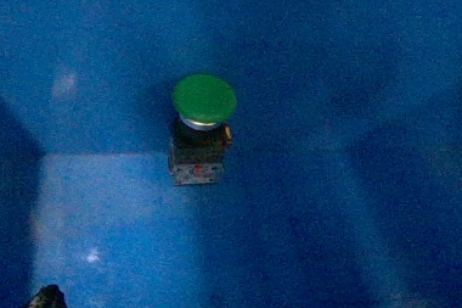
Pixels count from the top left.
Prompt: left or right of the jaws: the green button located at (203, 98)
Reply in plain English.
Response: That's left.

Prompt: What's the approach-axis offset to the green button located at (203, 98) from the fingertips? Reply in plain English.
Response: About 20 centimeters.

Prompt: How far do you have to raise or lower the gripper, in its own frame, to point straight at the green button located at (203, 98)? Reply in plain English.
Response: Go 3 centimeters down.

